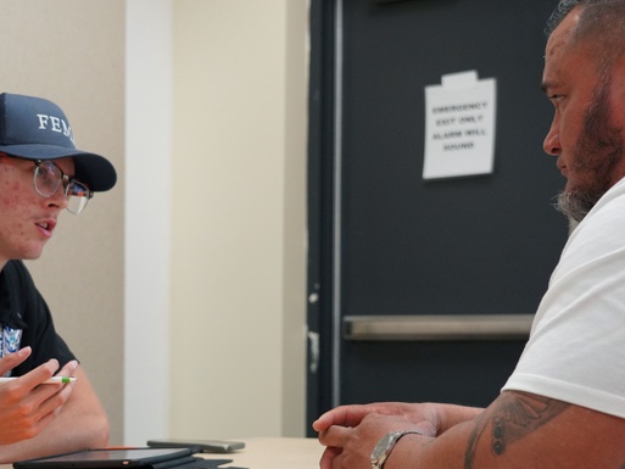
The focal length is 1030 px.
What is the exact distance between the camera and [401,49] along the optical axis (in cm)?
350

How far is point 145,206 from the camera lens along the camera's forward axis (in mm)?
3481

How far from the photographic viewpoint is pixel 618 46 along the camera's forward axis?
4.28ft

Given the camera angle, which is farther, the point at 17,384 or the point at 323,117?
the point at 323,117

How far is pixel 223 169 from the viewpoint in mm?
3516

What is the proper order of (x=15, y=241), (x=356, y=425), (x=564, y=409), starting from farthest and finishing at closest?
(x=15, y=241) → (x=356, y=425) → (x=564, y=409)

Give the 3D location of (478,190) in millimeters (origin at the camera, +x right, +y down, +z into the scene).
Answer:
(533, -140, 3348)

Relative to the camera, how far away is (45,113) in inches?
80.3

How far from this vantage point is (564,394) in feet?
3.15

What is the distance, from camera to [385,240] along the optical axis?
3476 millimetres

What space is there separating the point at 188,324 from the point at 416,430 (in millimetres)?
2329

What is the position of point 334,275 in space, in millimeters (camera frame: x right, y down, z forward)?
(75, 144, 3564)

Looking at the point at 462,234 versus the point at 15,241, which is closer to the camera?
the point at 15,241

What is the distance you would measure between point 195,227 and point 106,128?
0.49 meters

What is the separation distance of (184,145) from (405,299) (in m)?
0.94

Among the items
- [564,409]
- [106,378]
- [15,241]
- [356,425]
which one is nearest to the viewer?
[564,409]

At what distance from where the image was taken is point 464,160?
3.36 meters

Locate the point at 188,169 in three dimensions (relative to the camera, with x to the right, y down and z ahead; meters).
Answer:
(-0.43, -0.22, 3.59)

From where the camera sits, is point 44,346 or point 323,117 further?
point 323,117

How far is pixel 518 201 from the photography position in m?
3.28

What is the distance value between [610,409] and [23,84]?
237 cm

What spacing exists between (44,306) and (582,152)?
129 cm

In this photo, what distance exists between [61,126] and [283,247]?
1.40 meters
